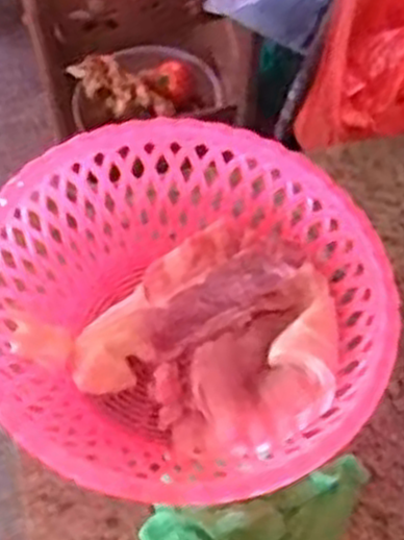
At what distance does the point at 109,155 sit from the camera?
67.4cm

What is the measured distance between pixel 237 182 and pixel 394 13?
12.46 inches

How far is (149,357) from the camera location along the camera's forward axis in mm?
658

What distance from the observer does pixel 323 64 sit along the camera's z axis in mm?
944

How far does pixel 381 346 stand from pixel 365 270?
0.067 m

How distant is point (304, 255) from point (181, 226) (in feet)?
0.375

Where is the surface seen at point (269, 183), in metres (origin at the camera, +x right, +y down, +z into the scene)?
(0.053, -0.069, 0.694)

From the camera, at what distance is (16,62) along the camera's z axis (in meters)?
1.700

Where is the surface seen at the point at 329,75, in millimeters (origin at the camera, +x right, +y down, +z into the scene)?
(136, -211, 941)

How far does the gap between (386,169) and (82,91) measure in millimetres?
709

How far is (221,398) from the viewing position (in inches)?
23.76

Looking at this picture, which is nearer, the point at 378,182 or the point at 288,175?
the point at 288,175

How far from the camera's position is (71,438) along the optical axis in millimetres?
603

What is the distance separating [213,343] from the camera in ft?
2.025

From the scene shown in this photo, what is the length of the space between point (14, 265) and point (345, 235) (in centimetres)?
25.7

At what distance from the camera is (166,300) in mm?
649

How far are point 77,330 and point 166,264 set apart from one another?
3.54 inches

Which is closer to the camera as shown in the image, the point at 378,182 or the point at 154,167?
the point at 154,167

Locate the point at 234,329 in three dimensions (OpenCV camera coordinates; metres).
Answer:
(0.024, 0.045, 0.624)

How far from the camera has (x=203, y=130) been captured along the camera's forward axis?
0.686 metres
